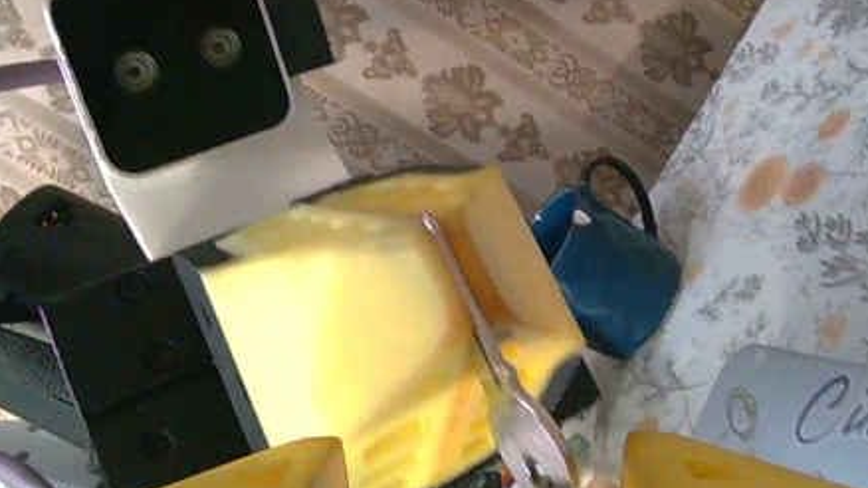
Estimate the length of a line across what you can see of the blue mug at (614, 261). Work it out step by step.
True size: about 10.3 cm
Opposite edges: (576, 185), (651, 334)
Size in pixels = sqrt((651 - 576)^2 + (334 - 185)^2) = 167 px
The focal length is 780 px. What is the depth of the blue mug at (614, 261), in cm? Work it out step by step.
Distance = focal length * true size / size in pixels = 780 * 10.3 / 167 = 48.1 cm
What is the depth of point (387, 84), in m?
0.65
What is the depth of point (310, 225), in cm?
12.6
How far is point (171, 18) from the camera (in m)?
0.16
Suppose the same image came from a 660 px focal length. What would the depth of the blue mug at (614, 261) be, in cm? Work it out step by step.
Distance = focal length * true size / size in pixels = 660 * 10.3 / 167 = 40.7 cm
